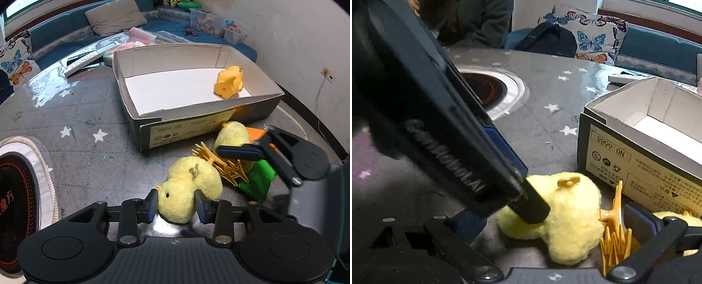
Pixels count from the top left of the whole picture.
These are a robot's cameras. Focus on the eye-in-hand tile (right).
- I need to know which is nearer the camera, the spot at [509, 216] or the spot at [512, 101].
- The spot at [509, 216]
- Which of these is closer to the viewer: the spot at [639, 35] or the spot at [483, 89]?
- The spot at [483, 89]
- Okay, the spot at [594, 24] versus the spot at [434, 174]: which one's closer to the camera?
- The spot at [434, 174]
